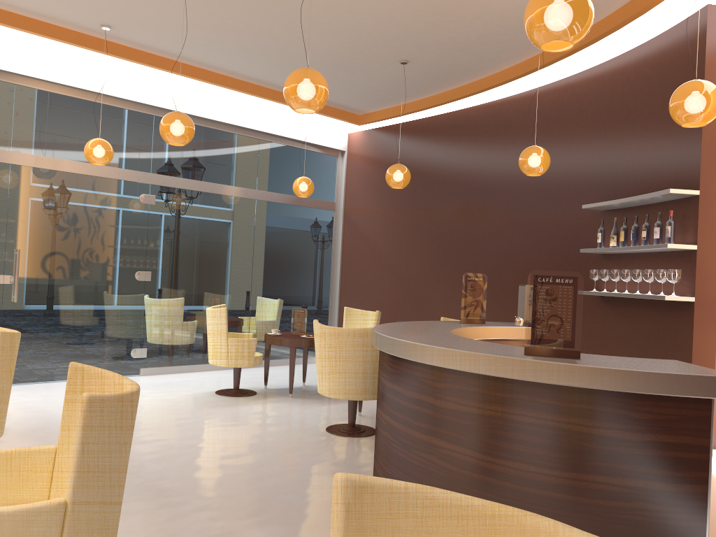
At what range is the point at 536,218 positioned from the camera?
23.9ft

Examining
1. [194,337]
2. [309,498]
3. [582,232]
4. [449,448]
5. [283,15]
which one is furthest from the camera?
[194,337]

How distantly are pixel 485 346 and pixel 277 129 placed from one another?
6780mm

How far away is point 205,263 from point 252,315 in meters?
1.09

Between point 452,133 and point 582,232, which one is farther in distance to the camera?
point 452,133

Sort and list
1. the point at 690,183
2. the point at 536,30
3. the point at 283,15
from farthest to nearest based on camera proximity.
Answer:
1. the point at 283,15
2. the point at 690,183
3. the point at 536,30

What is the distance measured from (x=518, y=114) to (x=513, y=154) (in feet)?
1.60

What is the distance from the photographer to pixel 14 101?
6.96 metres

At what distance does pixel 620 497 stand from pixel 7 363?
339 cm

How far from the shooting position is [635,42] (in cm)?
609

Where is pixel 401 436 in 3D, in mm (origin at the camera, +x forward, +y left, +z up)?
(3487, -246, -946)

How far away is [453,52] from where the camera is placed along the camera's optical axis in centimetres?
694

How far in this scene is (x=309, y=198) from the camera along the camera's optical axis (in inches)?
388

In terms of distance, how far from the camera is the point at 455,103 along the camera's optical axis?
8.53 metres

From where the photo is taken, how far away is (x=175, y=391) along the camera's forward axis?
7.15 m

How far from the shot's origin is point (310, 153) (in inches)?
389

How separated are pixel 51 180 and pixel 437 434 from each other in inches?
236

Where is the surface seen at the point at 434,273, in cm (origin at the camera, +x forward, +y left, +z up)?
(874, -108, -6)

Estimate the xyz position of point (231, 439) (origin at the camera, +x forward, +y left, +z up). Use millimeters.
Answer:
(5269, 1072, -1453)

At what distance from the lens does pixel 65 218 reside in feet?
24.2

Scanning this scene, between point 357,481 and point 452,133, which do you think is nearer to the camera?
point 357,481

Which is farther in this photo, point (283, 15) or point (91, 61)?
point (91, 61)

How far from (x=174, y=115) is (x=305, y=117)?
15.1 feet
